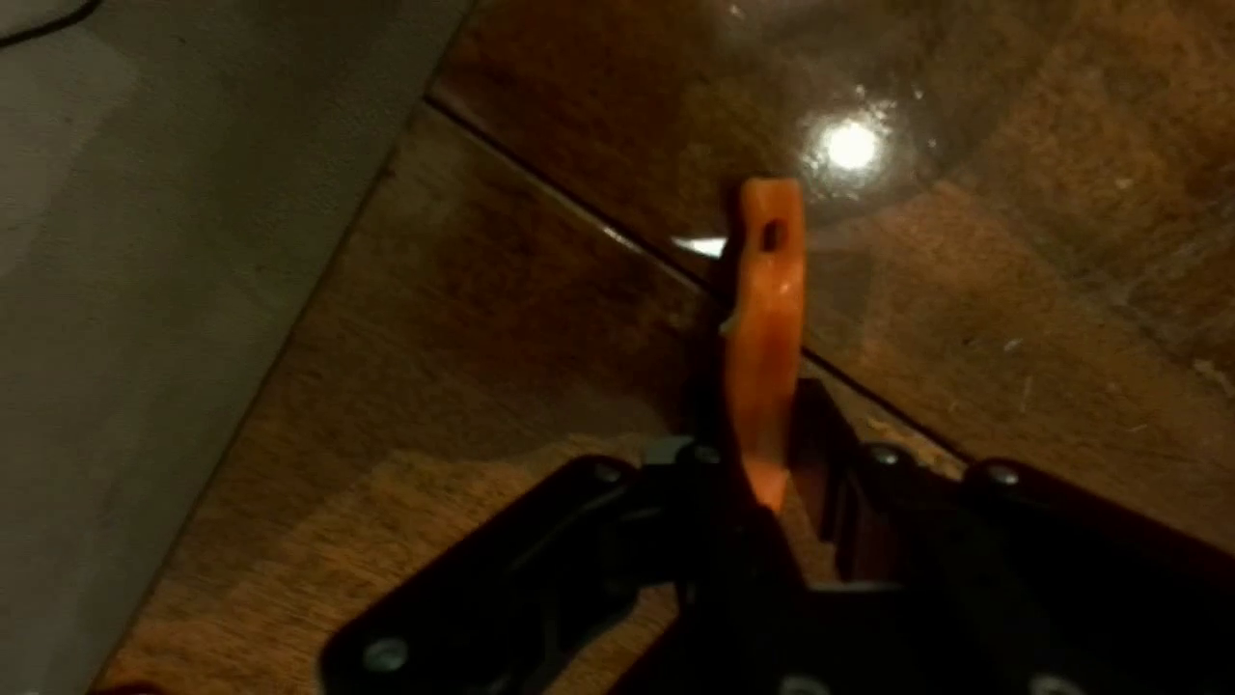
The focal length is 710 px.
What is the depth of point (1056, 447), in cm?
19.3
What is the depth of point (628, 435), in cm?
17.1
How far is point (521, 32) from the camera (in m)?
0.134
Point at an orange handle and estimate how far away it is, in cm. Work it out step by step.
Position in the image: (768, 309)
Edge pixels: (724, 340), (801, 347)
Size in pixels = √((801 − 724)² + (347 − 340)²) = 77 px
True size ≈ 1.7 cm
Depth = focal length × true size ÷ size in pixels = 710 × 1.7 ÷ 77 = 15.7 cm
